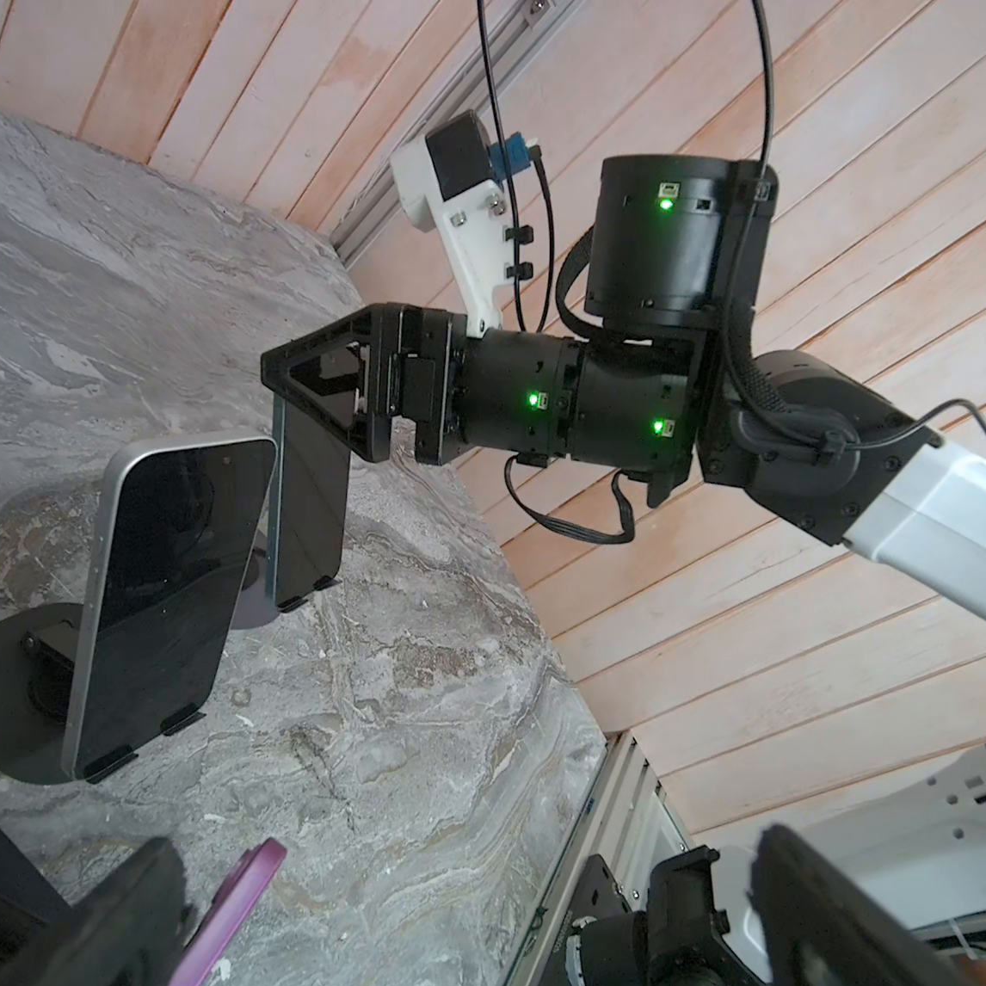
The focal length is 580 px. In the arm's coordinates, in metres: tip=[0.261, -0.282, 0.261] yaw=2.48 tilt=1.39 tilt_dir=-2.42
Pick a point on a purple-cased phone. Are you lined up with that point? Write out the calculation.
Purple-cased phone: pixel (237, 902)
Spot straight below the gripper: below the picture
Error right in the picture ≈ 0.011 m
Error up in the picture ≈ 0.017 m
Picture right, in the arm's axes = (cos(yaw), sin(yaw)) = (cos(2.48), sin(2.48)) = (-0.789, 0.614)
Picture up, in the arm's axes = (-sin(yaw), cos(yaw)) = (-0.614, -0.789)
Move = error right × picture right + error up × picture up = 0.011 × (-0.789, 0.614) + 0.017 × (-0.614, -0.789) = (-0.019, -0.007) m
Target = tip + move = (0.261, -0.282) + (-0.019, -0.007) = (0.242, -0.289) m
Length of the move = √((-0.019)² + (-0.007)²) = 0.02025 m
Lined up (within 0.02 m)? 0.02025 ≥ 0.02, so no
